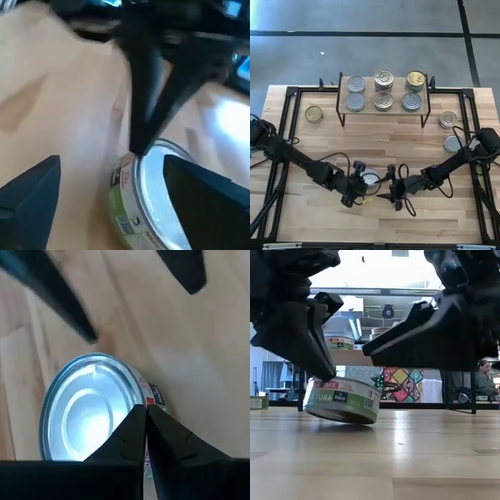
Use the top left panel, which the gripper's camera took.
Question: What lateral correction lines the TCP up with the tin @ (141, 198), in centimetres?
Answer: Right by 1.7 cm.

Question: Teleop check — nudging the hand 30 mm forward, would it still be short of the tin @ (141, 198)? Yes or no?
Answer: No.

